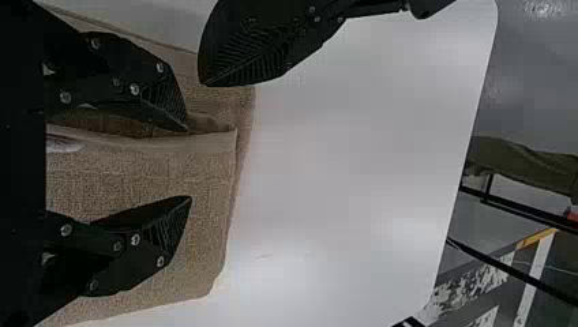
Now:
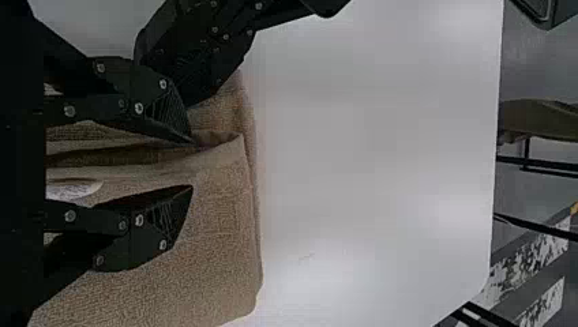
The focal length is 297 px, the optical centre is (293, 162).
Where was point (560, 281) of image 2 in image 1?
[495, 308]
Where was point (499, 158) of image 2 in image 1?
[462, 188]
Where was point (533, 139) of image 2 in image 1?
[497, 176]
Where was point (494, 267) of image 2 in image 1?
[439, 288]
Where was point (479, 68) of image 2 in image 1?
[457, 105]
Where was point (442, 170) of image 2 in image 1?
[407, 193]
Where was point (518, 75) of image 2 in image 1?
[494, 114]
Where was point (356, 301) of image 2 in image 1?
[306, 301]
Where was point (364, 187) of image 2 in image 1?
[333, 196]
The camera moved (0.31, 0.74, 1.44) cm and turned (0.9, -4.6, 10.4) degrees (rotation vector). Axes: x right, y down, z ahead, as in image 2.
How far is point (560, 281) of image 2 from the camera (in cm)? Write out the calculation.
Same point in image 1: (495, 308)
Lens distortion: small
Corrected for the turn = (495, 308) rotated by (-0.9, 4.6, -10.4) degrees = (559, 279)
Disparity in y = 279 - 281 = -2 px, too small to triangulate
Depth ≈ 322.4 cm
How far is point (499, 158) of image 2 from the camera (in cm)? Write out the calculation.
Same point in image 1: (462, 188)
Lens distortion: small
Corrected for the turn = (462, 188) rotated by (-0.9, 4.6, -10.4) degrees = (498, 159)
Disparity in x = 498 - 499 = -1 px, too small to triangulate
Depth ≈ 154.2 cm
